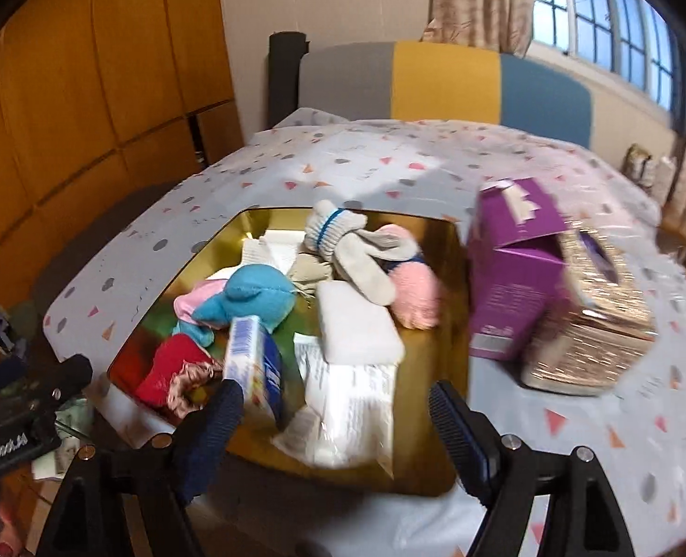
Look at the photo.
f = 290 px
Looking at the gold tray at pixel column 430, row 351 and the red hat at pixel column 169, row 365, the camera sits closer to the red hat.
Looking at the point at column 376, row 216 and the purple box at pixel column 514, row 276, the camera sits closer to the purple box at pixel column 514, row 276.
Looking at the pink puff at pixel column 416, row 295 and the blue tissue pack at pixel column 255, row 365, the camera sits closer to the blue tissue pack.
Looking at the white glove at pixel column 356, row 253 and the blue plush at pixel column 248, row 299, the camera sits closer to the blue plush.
Looking at the wrapped white pack at pixel column 351, row 407 and the point at column 367, row 347, the camera sits closer to the wrapped white pack at pixel column 351, row 407.
Looking at the point at column 221, row 138 and the point at column 386, row 295, the camera sits closer to the point at column 386, row 295.
The depth of the point at column 114, row 263 is 41.1 cm.
